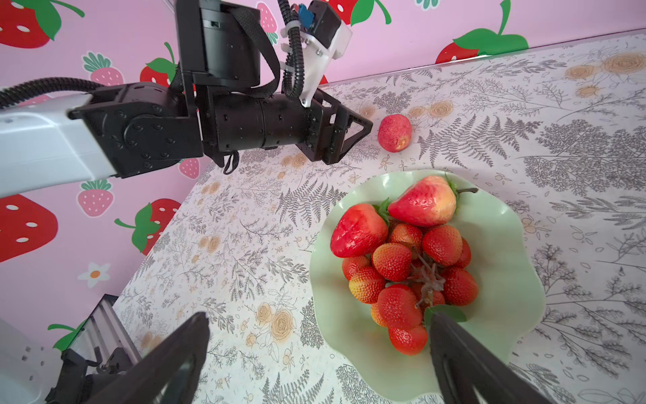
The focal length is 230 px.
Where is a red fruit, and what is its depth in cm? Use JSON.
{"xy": [360, 234], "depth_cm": 27.1}
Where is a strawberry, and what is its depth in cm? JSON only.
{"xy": [95, 198], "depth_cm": 57.9}
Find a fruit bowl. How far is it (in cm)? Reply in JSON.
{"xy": [505, 312], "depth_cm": 20.0}
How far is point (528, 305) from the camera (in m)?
0.189
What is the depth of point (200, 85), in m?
0.179
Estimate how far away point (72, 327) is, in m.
0.577
